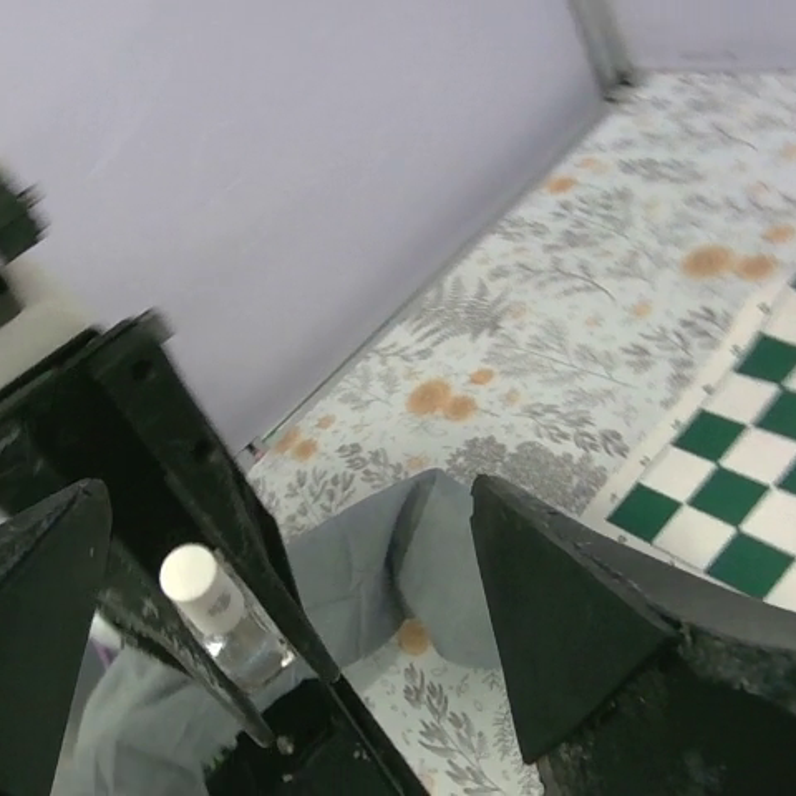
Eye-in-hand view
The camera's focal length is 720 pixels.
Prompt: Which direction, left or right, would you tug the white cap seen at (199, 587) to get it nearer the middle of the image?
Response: Right.

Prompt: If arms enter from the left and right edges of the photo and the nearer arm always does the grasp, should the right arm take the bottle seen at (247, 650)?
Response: No.

